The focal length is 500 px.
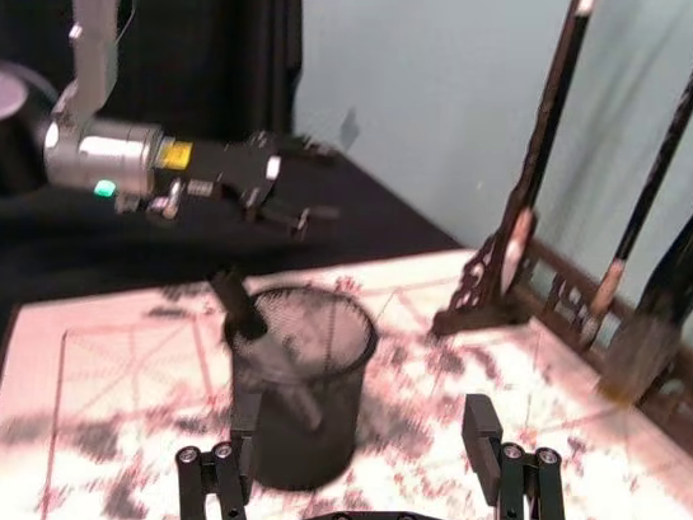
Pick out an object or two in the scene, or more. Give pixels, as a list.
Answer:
- black mesh pen holder (299, 378)

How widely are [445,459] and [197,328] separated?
23.0cm

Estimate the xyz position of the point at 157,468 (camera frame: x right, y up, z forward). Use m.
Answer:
(-0.119, -0.131, 0.312)

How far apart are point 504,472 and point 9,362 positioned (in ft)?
1.260

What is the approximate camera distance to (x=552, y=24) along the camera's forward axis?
0.487 m

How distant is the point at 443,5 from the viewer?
62.1 centimetres

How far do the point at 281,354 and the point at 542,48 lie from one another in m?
0.411

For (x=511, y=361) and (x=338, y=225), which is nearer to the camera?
(x=511, y=361)

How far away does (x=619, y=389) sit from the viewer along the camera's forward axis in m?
0.308

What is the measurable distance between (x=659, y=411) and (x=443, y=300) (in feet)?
0.744

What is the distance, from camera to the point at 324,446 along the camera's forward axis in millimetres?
298

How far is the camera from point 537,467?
0.134 meters

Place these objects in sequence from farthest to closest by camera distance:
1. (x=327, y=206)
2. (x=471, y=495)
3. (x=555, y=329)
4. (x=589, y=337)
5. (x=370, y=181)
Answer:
(x=370, y=181)
(x=327, y=206)
(x=555, y=329)
(x=589, y=337)
(x=471, y=495)

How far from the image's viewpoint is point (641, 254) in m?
0.429

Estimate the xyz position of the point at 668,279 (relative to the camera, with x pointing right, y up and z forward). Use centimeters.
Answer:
(17.4, -1.0, 27.2)

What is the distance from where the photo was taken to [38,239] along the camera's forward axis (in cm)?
53.6

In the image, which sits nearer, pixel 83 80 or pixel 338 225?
pixel 83 80

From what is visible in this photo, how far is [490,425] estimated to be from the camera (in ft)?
0.487
